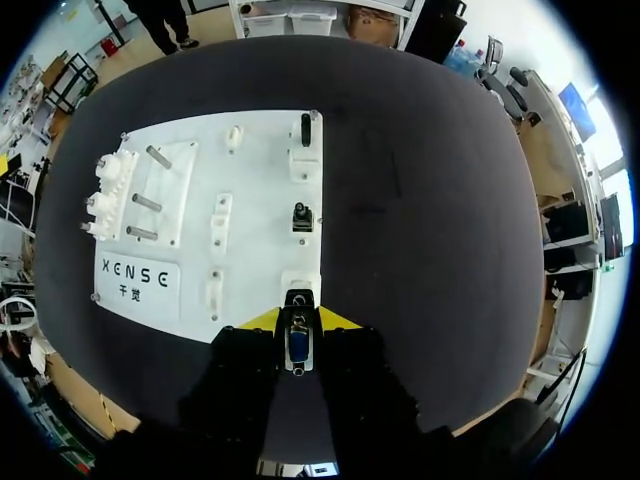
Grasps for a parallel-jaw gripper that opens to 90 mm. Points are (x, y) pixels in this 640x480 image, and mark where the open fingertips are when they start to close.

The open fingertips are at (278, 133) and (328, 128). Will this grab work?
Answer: Yes

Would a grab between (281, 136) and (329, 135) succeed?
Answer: Yes

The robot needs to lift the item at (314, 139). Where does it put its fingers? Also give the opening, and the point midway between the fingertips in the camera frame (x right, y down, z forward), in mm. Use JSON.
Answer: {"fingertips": [[281, 143], [330, 141]], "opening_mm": 45, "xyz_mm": [-2, -84, 181]}

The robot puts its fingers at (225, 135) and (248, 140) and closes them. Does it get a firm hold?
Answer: Yes

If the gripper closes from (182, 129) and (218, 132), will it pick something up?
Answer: No

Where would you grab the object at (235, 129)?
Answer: [[221, 136], [250, 143]]

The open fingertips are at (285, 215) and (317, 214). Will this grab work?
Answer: Yes

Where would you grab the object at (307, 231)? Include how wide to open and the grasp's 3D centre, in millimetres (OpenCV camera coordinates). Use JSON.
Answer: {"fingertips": [[280, 221], [324, 223]], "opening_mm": 39, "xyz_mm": [-5, -10, 187]}

